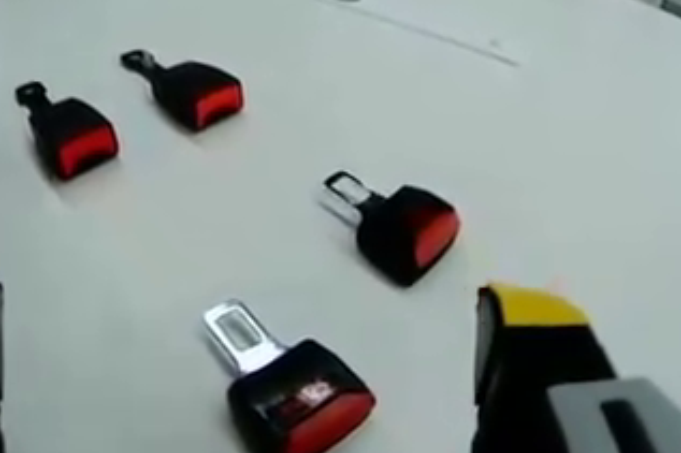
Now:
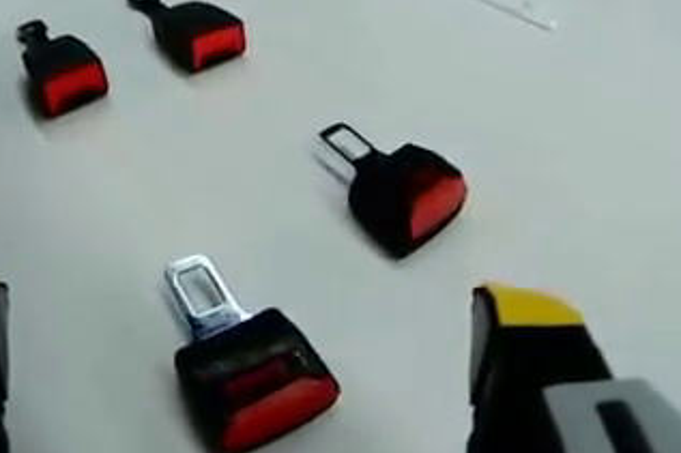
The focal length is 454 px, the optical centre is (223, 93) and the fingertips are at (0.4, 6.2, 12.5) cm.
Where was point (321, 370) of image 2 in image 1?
[359, 386]
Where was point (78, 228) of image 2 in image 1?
[109, 284]
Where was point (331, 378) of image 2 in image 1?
[368, 392]
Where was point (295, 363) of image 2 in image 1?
[336, 383]
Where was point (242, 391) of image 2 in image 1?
[294, 412]
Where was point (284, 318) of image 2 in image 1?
[320, 347]
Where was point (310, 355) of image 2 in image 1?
[348, 374]
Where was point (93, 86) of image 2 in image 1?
[104, 149]
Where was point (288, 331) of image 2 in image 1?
[327, 357]
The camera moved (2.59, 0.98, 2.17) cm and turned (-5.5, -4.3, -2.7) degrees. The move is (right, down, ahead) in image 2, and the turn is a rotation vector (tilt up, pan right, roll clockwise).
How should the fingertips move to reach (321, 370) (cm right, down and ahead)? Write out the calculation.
In image 1: (359, 386)
Lens distortion: too large to triangulate
Depth by eye: about 13.1 cm
Right of the camera: about 3.3 cm
Down from the camera: about 9.4 cm
Offset = (right, down, depth) - fingertips = (3.3, 9.4, 13.1) - (0.4, 6.2, 12.5) = (2.9, 3.2, 0.6) cm
Is that point where the fingertips would close? no
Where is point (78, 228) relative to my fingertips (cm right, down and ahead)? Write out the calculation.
In image 1: (109, 284)
Lens distortion: large, but it has little effect on this depth
With the camera's turn undone = (109, 284) rotated by (5.5, 4.3, 2.7) degrees = (140, 228)
Parallax in x = 140 - 78 = 62 px
Pixels from centre = 140 - 223 = -83 px
Depth = (focal length * move right - pixels from centre * move ahead) / parallax = (454 * 2.59 - (-83) * 2.17) / 62 = (1175.86 - (-180.11)) / 62 = 1355.97 / 62 = 21.9 cm
Right of the camera: about -7.5 cm
Down from the camera: about 7.0 cm
Offset = (right, down, depth) - fingertips = (-7.5, 7.0, 21.9) - (0.4, 6.2, 12.5) = (-7.9, 0.8, 9.4) cm
Is that point where the fingertips would close? no
